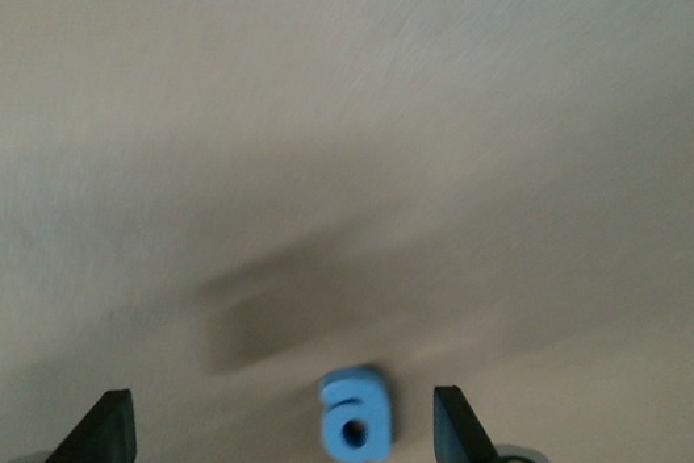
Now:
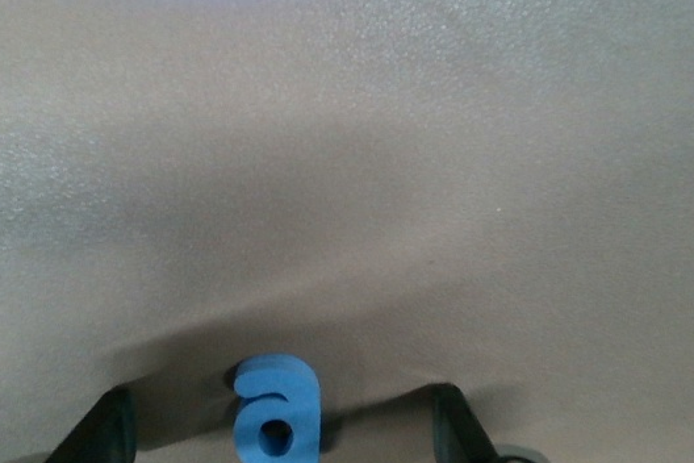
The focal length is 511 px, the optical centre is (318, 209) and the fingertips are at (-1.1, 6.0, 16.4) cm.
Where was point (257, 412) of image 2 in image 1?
[340, 415]
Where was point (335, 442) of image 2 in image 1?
[403, 433]
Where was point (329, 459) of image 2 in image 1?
[399, 447]
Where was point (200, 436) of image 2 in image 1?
[293, 437]
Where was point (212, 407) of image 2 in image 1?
[303, 413]
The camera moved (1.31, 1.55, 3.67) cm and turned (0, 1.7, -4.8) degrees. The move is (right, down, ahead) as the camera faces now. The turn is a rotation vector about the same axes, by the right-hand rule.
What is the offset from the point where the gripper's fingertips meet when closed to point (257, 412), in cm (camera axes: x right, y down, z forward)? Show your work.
In image 1: (340, 415)
Lens distortion: small
Without the rotation = (340, 415) rotated by (0, -1.7, 4.8) degrees = (308, 415)
Disparity in x = 308 - 257 = 51 px
Pixels from centre = 308 - 318 = -10 px
Depth = (focal length * move right - pixels from centre * move ahead) / disparity = (511 * 1.31 - (-10) * 3.67) / 51 = (669.41 - (-36.7)) / 51 = 706.11 / 51 = 13.8 cm
Right of the camera = (x - centre x) * depth / focal length = (257 - 318) * 13.8 / 511 = -1.6 cm
Down from the camera = (y - centre y) * depth / focal length = (412 - 209) * 13.8 / 511 = 5.5 cm
From the fingertips = (right, down, depth) - fingertips = (-1.6, 5.5, 13.8) - (-1.1, 6.0, 16.4) = (-0.5, -0.5, -2.6) cm
Between the fingers? maybe
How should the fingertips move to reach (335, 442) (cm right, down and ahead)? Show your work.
In image 1: (403, 433)
Lens distortion: small
Without the rotation = (403, 433) rotated by (0, -1.7, 4.8) degrees = (369, 438)
Disparity in x = 369 - 335 = 34 px
Pixels from centre = 369 - 318 = 51 px
Depth = (focal length * move right - pixels from centre * move ahead) / disparity = (511 * 1.31 - 51 * 3.67) / 34 = (669.41 - 187.17) / 34 = 482.24 / 34 = 14.2 cm
Right of the camera = (x - centre x) * depth / focal length = (335 - 318) * 14.2 / 511 = 0.5 cm
Down from the camera = (y - centre y) * depth / focal length = (442 - 209) * 14.2 / 511 = 6.5 cm
From the fingertips = (right, down, depth) - fingertips = (0.5, 6.5, 14.2) - (-1.1, 6.0, 16.4) = (1.6, 0.5, -2.2) cm
Between the fingers? yes
